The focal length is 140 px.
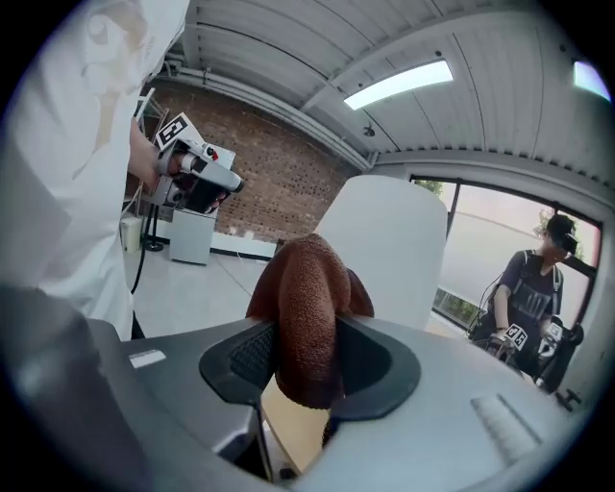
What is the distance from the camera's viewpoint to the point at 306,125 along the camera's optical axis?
2.004 meters

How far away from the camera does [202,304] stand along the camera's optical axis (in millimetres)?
1104

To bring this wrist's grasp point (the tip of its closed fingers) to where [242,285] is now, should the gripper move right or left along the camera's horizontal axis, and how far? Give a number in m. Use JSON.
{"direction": "left", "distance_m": 0.820}

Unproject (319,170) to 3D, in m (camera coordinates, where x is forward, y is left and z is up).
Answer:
(2.692, -0.192, 1.413)

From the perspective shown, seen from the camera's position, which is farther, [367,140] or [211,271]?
[367,140]

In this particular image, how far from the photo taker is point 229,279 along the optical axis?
5.483 feet

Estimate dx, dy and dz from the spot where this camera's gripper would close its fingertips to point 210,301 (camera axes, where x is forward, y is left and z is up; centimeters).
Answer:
(108.8, 95.5, -52.6)

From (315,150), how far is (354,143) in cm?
89.6

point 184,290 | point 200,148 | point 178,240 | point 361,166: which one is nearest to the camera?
point 200,148

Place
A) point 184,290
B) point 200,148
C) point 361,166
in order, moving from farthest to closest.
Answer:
point 361,166 → point 184,290 → point 200,148

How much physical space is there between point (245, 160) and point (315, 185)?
1368 millimetres

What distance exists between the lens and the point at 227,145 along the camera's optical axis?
181.6cm

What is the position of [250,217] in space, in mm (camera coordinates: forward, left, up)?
(2355, 1016, 416)

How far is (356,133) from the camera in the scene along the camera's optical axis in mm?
2333

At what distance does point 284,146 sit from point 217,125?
1.156 metres

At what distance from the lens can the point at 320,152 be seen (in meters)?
2.580

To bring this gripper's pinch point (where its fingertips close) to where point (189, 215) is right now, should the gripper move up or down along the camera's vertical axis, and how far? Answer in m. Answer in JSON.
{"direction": "up", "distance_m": 0.362}

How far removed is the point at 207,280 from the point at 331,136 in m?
2.850

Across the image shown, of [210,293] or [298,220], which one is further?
[298,220]

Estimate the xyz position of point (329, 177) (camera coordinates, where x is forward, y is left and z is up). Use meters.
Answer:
(2.846, -0.401, 1.343)

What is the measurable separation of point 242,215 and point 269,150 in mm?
1193

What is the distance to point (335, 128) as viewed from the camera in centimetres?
235.1

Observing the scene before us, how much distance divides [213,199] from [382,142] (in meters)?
3.185

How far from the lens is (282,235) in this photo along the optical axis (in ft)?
9.066

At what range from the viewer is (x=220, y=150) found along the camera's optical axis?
1356mm

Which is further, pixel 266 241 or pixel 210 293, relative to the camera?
pixel 266 241

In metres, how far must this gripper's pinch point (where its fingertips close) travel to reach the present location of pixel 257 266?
2.404
